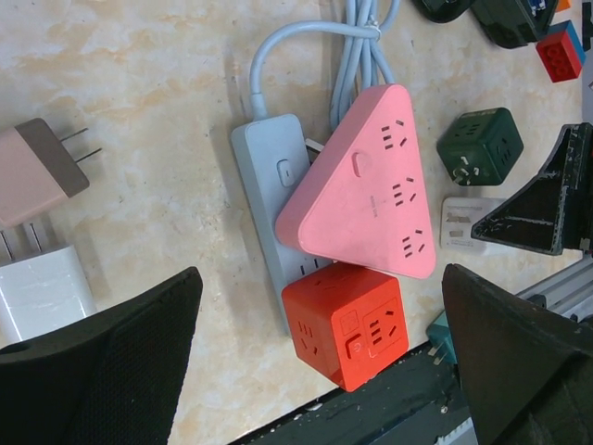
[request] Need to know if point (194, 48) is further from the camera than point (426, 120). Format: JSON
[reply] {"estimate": false}
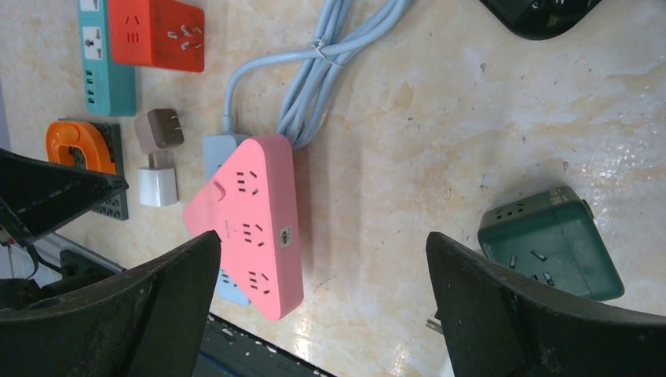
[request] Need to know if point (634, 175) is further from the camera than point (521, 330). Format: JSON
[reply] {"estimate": true}
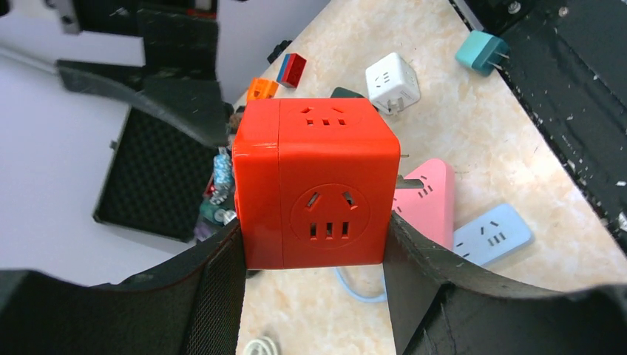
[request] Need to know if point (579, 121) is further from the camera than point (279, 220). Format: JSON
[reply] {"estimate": true}
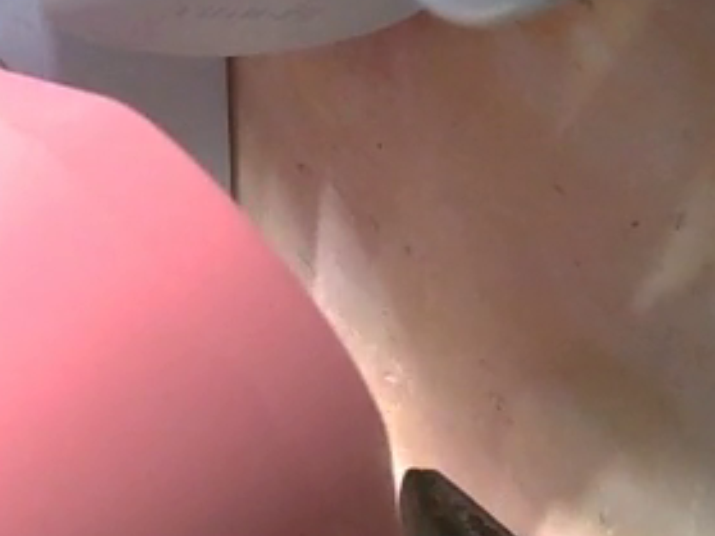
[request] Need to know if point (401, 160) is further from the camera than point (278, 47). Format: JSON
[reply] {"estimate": true}
